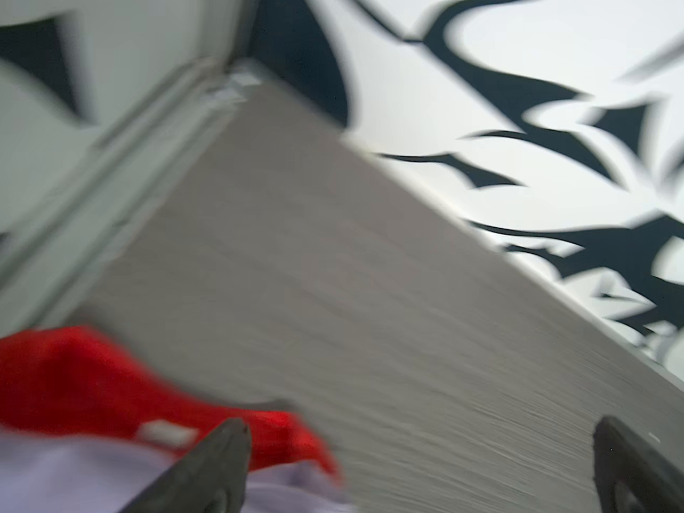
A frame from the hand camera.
depth from camera for the folded red t-shirt at (x=75, y=373)
Answer: 0.260 m.
depth from camera for the spot at pixel (x=134, y=16)
Answer: 0.293 m.
depth from camera for the spot at pixel (x=670, y=246)
Answer: 0.387 m.
depth from camera for the spot at pixel (x=514, y=401)
Answer: 0.396 m.
depth from camera for the spot at pixel (x=209, y=293)
Answer: 0.311 m.
depth from camera for the spot at pixel (x=109, y=406)
Answer: 0.262 m.
Compute the depth of the spot at pixel (x=13, y=196) in camera coordinates.
Answer: 0.301 m.
Find the depth of the spot at pixel (x=25, y=397).
Answer: 0.247 m.
